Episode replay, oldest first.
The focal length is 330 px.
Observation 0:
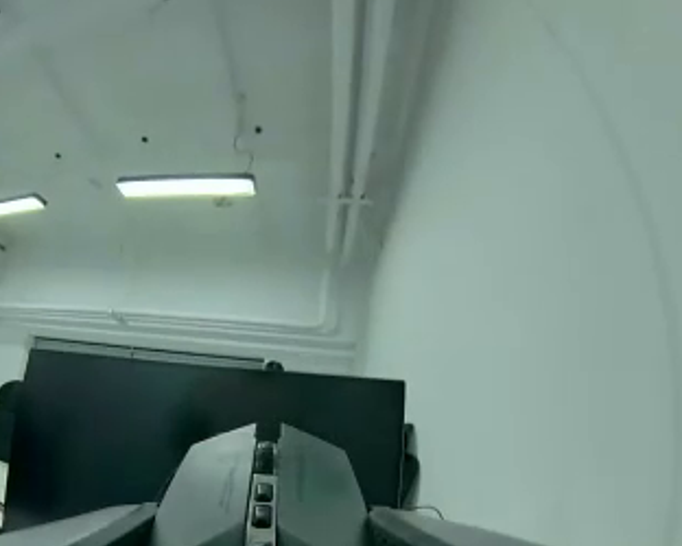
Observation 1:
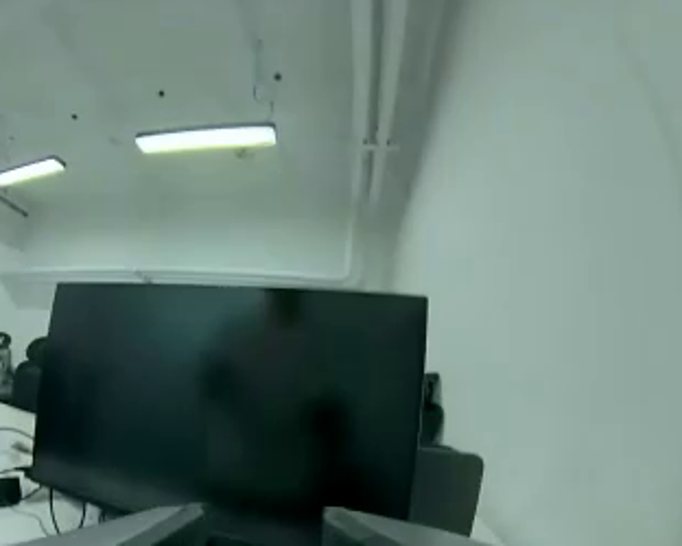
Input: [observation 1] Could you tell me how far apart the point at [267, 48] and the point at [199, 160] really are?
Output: Approximately 1.61 m
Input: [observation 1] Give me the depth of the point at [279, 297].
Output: Approximately 0.45 m
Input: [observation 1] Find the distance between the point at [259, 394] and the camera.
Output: Approximately 0.40 m
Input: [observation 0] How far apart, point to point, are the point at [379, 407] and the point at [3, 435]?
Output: Approximately 1.81 m
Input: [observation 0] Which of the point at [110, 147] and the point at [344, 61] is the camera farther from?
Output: The point at [110, 147]
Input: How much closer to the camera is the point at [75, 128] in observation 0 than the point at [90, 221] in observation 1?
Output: 1.40 m
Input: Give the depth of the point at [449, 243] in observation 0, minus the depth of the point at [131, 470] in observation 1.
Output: 1.08 m
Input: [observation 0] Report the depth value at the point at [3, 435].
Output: Approximately 0.92 m
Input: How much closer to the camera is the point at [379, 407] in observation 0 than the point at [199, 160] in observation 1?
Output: 3.13 m
